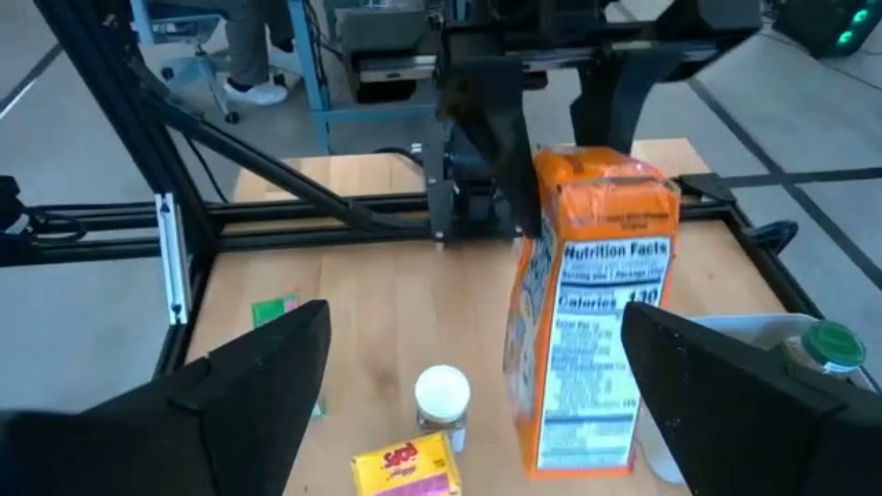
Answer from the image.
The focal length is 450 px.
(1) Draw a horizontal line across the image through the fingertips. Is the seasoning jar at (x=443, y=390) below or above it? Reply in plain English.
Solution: The seasoning jar at (x=443, y=390) appears below the fingertips in the image.
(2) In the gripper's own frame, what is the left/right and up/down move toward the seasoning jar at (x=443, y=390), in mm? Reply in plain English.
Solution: Lining the jaws up with the seasoning jar at (x=443, y=390) requires a translation of 8 millimeters left and 183 millimeters down.
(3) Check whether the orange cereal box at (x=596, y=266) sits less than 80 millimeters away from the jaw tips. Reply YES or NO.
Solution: YES
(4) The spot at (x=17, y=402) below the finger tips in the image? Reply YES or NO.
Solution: YES.
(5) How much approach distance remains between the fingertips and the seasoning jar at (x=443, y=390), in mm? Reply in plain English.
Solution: The axial distance from the jaws to the seasoning jar at (x=443, y=390) is 204 millimeters.
